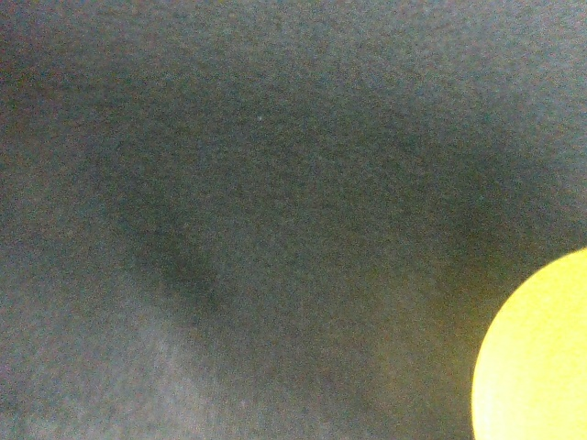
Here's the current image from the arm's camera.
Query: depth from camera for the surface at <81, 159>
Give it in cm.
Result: 12.5 cm.
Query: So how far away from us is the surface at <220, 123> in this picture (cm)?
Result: 12.4 cm.
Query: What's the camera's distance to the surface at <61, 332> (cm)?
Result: 12.6 cm.
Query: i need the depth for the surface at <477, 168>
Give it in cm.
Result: 12.3 cm.
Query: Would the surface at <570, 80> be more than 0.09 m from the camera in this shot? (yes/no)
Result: Yes.
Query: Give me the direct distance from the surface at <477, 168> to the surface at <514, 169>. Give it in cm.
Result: 0.8 cm.
